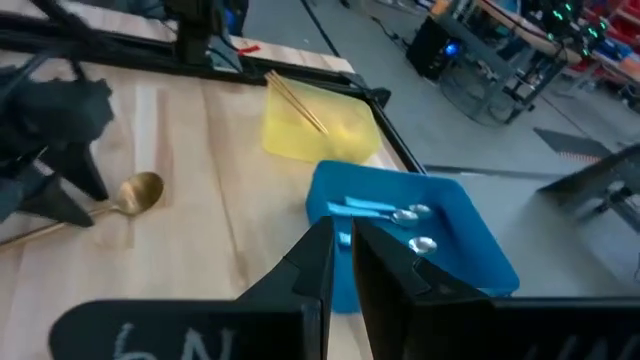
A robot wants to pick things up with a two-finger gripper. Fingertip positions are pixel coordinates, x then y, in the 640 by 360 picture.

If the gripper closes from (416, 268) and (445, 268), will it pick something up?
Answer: No

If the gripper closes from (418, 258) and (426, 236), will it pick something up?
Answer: Yes

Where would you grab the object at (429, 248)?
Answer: [[419, 261], [424, 233]]

